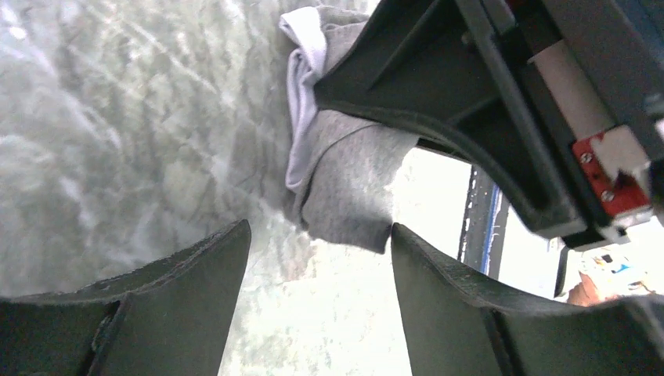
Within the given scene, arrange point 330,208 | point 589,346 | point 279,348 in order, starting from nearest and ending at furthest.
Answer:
point 589,346, point 330,208, point 279,348

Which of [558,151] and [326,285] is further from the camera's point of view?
[326,285]

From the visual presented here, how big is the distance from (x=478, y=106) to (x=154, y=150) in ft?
0.36

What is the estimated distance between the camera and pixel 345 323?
0.22 metres

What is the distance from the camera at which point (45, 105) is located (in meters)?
0.10

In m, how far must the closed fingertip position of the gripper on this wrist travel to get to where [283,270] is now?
0.04

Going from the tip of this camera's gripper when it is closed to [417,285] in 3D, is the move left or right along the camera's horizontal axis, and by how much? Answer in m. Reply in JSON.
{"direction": "right", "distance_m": 0.032}

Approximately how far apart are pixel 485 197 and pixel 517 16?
30.7 centimetres

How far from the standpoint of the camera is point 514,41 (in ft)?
0.28

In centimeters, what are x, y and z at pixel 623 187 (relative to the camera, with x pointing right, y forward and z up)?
(6.2, 7.1, 0.1)

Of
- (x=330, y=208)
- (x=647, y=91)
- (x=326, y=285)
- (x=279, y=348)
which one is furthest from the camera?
(x=326, y=285)

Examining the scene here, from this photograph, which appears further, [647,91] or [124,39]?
[124,39]

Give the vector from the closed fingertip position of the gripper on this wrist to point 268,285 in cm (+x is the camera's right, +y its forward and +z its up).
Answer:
(-2.5, 1.8, -3.0)

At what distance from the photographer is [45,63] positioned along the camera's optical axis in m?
0.10

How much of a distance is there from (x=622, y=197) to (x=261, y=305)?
0.15m

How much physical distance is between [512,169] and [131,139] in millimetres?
121

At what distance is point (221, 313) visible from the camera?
0.12 meters

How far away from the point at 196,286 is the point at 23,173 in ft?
0.20

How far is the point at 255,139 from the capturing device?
0.502ft

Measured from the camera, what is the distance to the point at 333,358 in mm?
211

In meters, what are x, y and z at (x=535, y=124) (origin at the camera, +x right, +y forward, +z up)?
(0.047, 0.077, 0.015)

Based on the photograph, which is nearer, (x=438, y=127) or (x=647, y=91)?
(x=647, y=91)

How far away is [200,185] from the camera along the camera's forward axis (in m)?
0.14

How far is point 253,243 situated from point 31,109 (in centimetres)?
9.3

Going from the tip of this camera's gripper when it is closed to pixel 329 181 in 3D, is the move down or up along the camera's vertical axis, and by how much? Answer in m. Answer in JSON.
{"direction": "up", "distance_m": 0.021}

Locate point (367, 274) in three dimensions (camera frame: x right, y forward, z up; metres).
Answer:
(0.025, 0.228, -0.057)

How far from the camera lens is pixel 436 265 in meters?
0.09
